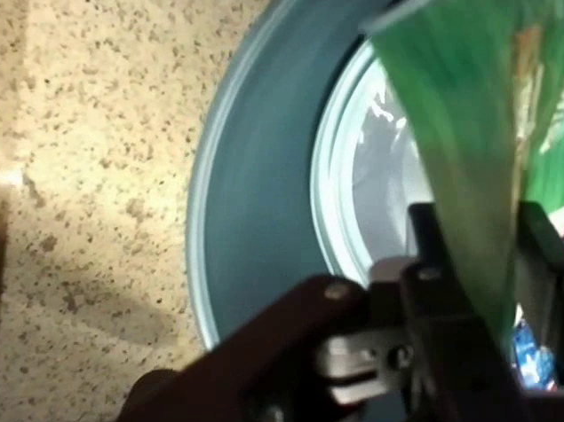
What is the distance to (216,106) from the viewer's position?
0.712 ft

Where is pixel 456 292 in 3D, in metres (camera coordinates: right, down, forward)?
(0.033, 0.015, 0.119)

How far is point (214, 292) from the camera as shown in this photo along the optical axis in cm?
25.0

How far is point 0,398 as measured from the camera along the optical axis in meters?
0.44

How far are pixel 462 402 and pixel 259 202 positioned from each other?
191 millimetres

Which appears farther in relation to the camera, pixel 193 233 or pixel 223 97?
pixel 193 233

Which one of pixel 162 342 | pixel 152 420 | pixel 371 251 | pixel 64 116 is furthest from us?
pixel 162 342

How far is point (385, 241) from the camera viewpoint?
1.041ft

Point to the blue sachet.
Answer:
[532, 353]

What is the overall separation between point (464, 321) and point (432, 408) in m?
0.02

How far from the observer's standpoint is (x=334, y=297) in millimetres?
118

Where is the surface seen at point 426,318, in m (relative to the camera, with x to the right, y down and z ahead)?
(0.023, 0.017, 0.104)

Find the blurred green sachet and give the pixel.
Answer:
[473, 95]

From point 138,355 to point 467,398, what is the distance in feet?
1.16

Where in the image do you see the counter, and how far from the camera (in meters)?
(75, 132), 0.363 meters

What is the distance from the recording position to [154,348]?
40.9 cm

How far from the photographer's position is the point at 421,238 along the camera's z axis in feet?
0.48

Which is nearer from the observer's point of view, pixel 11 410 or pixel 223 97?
pixel 223 97

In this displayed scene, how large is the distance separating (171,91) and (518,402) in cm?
29.2

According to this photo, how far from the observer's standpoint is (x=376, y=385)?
12.3 centimetres
